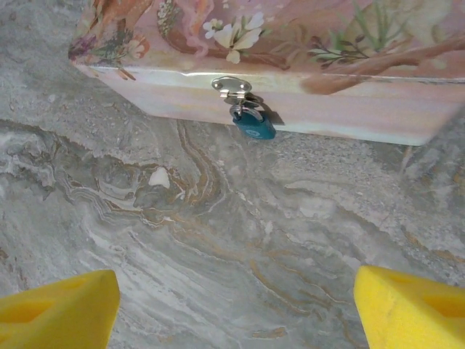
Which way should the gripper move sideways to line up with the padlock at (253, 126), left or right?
right
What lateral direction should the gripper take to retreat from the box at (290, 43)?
left
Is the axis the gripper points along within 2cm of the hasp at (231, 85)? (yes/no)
no
